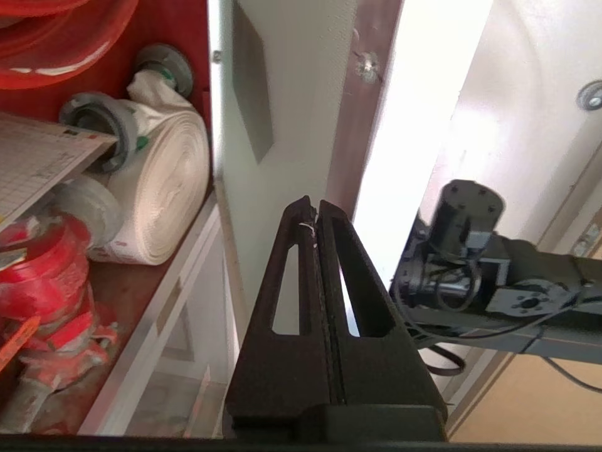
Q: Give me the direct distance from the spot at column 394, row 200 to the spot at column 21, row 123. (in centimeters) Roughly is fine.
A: About 41 cm.
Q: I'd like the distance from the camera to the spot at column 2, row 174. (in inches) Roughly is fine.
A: About 13 in.
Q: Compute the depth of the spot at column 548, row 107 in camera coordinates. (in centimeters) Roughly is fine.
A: About 69 cm.
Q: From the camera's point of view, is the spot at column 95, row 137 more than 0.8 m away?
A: No.
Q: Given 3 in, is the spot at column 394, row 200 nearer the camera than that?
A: No.
